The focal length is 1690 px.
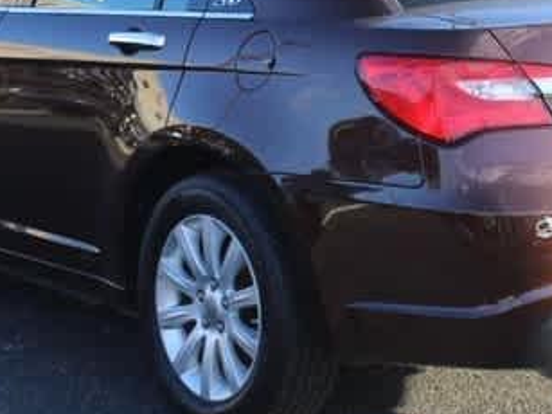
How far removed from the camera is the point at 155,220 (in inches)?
192

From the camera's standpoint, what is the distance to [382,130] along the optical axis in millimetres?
4206

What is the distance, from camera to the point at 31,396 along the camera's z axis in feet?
16.8

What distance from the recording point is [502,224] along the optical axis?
407cm

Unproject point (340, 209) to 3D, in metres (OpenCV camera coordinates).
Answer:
(0.16, 0.01, 4.28)

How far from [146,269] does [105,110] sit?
0.49m

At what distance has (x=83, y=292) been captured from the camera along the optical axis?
5.32 m

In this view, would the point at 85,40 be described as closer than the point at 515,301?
No

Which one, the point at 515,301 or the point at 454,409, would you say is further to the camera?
the point at 454,409

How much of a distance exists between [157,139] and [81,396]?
855 millimetres

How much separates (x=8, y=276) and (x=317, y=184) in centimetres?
200

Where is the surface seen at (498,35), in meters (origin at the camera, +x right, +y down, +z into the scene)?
(0.55, -0.43, 4.17)

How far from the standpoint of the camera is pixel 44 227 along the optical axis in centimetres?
539

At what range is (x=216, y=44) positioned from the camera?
185 inches

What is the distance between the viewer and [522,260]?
13.4 feet

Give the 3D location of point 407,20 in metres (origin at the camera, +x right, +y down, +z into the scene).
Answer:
(0.34, -0.48, 4.34)

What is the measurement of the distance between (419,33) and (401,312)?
27.5 inches

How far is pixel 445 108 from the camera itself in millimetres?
4122

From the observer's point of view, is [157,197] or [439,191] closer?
[439,191]

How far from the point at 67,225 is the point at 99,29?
2.05 ft

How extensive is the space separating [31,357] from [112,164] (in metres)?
0.87
